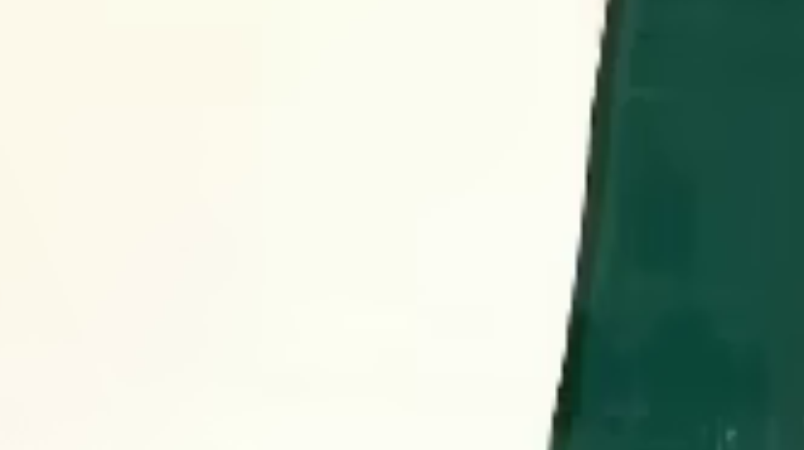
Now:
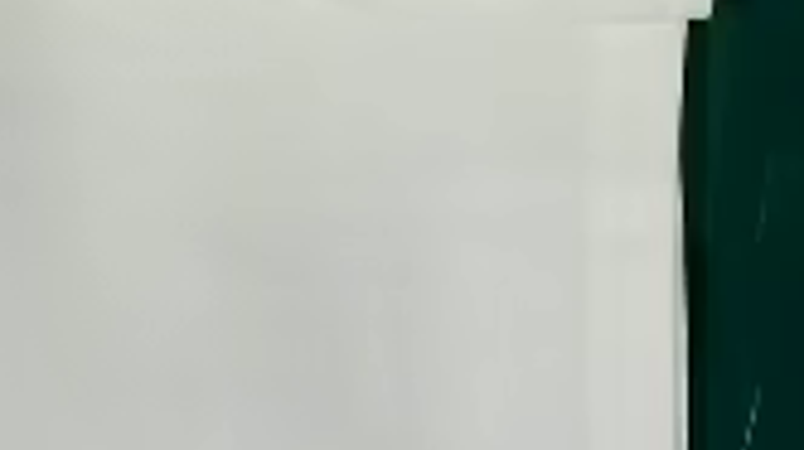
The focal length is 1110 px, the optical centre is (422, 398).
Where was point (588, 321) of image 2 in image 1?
out of view
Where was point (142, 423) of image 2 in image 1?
out of view
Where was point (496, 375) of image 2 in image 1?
out of view
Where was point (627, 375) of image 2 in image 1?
out of view
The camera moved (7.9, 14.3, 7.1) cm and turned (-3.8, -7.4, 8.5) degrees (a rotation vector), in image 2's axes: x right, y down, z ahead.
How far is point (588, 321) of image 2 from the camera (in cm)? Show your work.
Same point in image 1: out of view, so can't triangulate
Depth ≈ 28.9 cm
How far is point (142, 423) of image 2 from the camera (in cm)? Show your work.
Same point in image 1: out of view, so can't triangulate
Depth ≈ 33.0 cm
